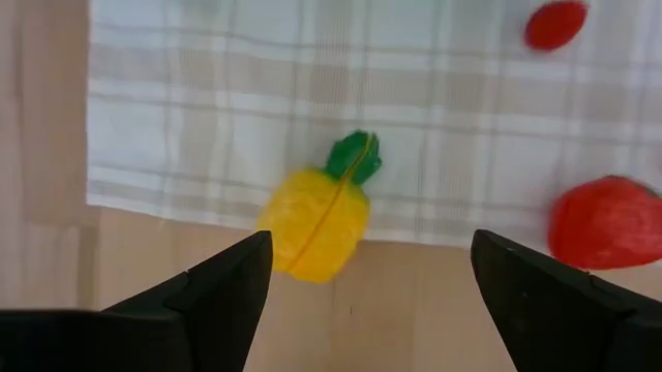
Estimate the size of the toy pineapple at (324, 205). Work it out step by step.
Physical span ≈ 7.6 cm
Endpoints: (283, 271), (370, 133)
Span in the image = √((370 − 283)² + (271 − 133)²) = 163 px
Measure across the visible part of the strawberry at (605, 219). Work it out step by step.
Physical span ≈ 4.2 cm
Endpoints: (605, 177), (605, 269)
Span in the image = 269 − 177 = 92 px
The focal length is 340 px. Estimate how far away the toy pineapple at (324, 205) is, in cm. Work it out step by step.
Distance from the camera = focal length × physical span / span in the image = 340 × 7.6 / 163 = 15.9 cm
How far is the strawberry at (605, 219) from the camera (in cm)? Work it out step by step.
Distance from the camera = focal length × physical span / span in the image = 340 × 4.2 / 92 = 15.5 cm
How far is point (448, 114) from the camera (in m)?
0.177
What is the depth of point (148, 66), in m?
0.184
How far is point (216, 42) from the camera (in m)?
0.181
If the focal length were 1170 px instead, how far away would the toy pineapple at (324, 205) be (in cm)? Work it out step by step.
Distance from the camera = focal length × physical span / span in the image = 1170 × 7.6 / 163 = 54.6 cm
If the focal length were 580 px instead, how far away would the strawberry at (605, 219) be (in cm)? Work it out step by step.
Distance from the camera = focal length × physical span / span in the image = 580 × 4.2 / 92 = 26.5 cm
